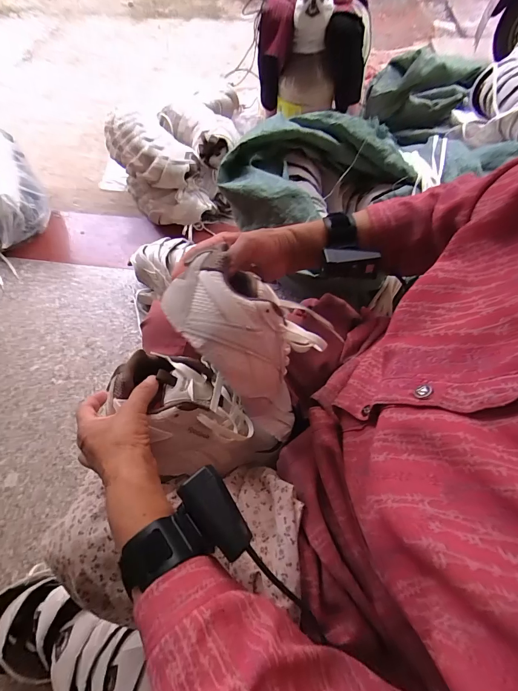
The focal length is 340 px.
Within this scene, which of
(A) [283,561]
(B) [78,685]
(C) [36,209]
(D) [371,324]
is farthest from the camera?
(C) [36,209]

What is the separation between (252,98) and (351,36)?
0.80 m

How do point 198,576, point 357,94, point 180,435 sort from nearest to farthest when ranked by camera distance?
point 198,576 < point 180,435 < point 357,94

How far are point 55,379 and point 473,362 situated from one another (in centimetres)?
95.1

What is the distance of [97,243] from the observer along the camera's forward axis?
43.79 inches

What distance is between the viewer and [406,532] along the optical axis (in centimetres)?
20.3

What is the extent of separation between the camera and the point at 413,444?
23.6cm

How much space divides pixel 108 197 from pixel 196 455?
1231 millimetres

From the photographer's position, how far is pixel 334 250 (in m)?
0.39

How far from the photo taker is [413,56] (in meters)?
1.33

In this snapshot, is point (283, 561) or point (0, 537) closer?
point (283, 561)

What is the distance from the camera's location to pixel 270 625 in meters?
0.23

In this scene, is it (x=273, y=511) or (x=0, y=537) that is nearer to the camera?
(x=273, y=511)

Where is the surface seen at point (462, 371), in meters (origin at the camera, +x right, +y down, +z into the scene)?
(0.146, 0.018, 0.240)

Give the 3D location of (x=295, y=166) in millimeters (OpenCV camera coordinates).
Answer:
(77, -378, 707)

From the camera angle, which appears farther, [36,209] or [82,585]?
[36,209]

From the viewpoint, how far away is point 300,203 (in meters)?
0.63

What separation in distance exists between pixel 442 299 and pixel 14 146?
1489 millimetres

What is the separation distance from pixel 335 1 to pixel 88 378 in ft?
4.63

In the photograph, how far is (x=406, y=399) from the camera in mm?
249

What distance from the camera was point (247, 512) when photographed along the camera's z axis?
351 millimetres

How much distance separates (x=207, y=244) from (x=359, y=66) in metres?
1.25

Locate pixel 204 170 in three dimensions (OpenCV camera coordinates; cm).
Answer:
(-17.4, -55.7, 106.7)
